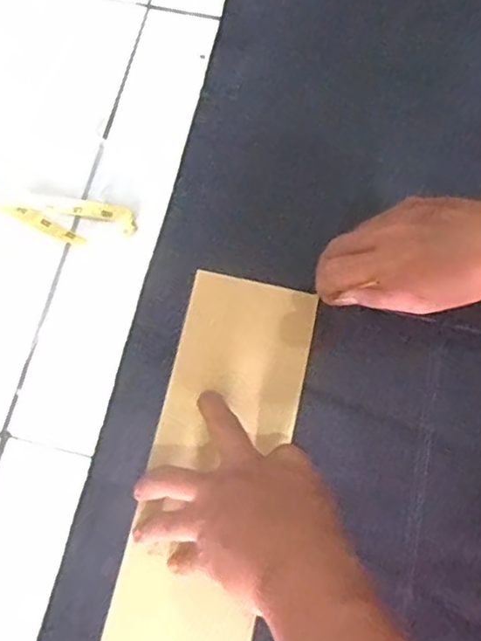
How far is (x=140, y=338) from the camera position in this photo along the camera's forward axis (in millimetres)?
487

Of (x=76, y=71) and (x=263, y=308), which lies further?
(x=76, y=71)

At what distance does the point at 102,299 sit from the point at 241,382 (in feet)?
0.423

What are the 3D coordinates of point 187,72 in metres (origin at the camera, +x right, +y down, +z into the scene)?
(-0.048, -0.222, 0.528)

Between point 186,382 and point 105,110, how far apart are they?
24.8 cm

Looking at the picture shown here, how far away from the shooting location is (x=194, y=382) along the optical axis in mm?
476

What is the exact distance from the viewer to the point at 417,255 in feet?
1.252

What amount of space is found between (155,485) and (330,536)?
0.137m

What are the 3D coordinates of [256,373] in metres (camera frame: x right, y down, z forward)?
(0.012, 0.039, 0.472)

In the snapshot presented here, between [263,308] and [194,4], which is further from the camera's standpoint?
[194,4]

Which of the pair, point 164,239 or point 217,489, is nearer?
point 217,489

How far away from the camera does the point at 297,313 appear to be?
468 millimetres

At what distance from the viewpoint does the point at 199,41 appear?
535 millimetres

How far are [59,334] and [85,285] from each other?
0.043 meters

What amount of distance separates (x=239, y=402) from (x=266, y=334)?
0.055 m

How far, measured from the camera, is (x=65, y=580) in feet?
1.472

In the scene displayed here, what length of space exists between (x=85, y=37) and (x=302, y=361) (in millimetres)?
355

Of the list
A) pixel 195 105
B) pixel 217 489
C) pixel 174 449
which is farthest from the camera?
pixel 195 105

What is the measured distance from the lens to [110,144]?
51.6 centimetres

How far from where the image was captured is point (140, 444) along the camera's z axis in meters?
0.473

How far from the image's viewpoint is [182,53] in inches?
21.02

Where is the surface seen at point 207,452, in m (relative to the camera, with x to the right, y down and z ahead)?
(-0.024, 0.095, 0.454)

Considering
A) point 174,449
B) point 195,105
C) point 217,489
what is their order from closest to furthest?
1. point 217,489
2. point 174,449
3. point 195,105
